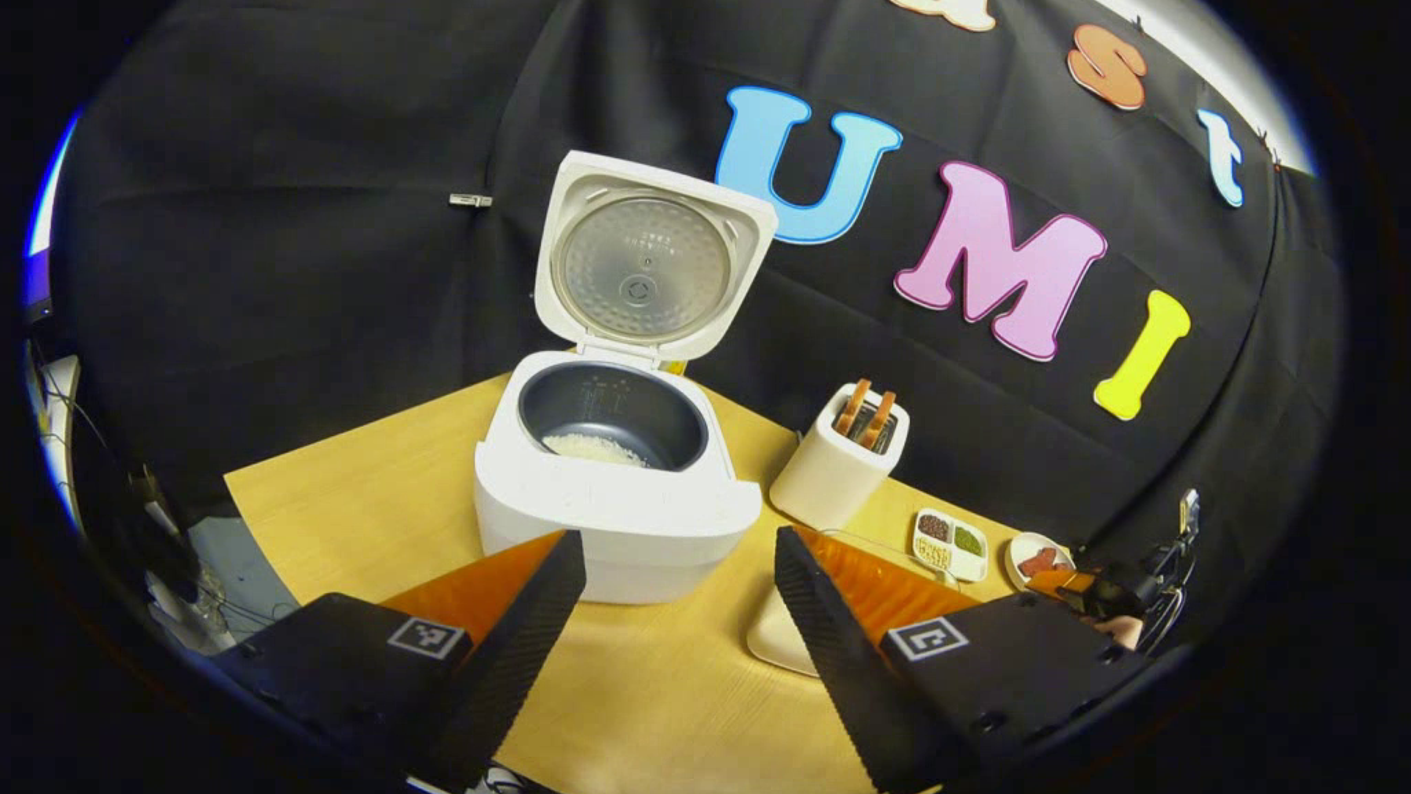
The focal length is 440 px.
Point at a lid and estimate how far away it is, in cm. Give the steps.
Location: (655, 235)
Edges: (543, 239), (747, 290)
Apparent size = sqrt((747 - 543)^2 + (290 - 239)^2) = 210 px
Real size: about 23.4 cm
Distance = focal length * real size / apparent size = 440 * 23.4 / 210 = 49.0 cm
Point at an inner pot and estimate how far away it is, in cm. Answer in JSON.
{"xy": [582, 398], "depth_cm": 53.7}
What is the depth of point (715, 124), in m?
0.727
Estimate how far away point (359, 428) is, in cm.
45.6
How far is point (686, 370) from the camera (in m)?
0.842
